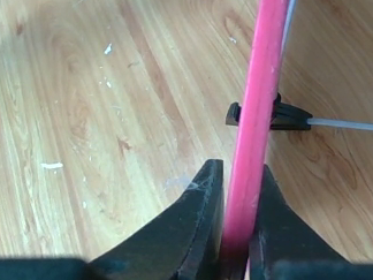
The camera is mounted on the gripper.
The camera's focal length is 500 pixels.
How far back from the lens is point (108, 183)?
about 49.8 centimetres
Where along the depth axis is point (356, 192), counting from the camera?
about 34.7 centimetres
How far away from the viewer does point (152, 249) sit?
about 8.5 centimetres
